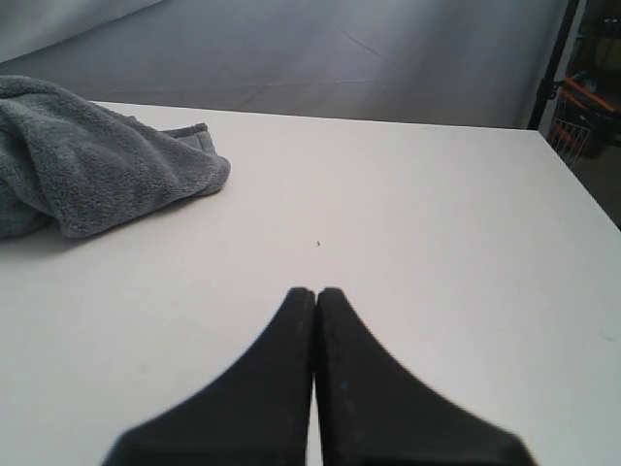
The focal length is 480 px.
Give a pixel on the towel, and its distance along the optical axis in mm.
(92,160), 398 mm
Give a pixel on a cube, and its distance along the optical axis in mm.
I'd need a view that shows the cube, and this one doesn't.
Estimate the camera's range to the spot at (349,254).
425 mm
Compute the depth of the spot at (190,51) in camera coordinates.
1061 mm
